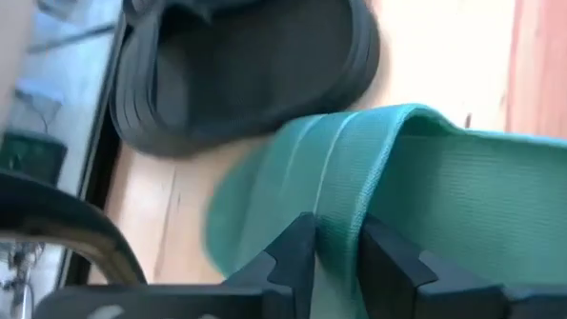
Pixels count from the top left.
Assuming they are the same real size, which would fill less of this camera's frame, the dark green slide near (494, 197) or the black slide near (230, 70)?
The black slide.
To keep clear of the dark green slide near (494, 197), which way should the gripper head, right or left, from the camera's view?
Left.
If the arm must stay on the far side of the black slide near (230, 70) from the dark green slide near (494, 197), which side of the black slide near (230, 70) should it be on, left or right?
Left.
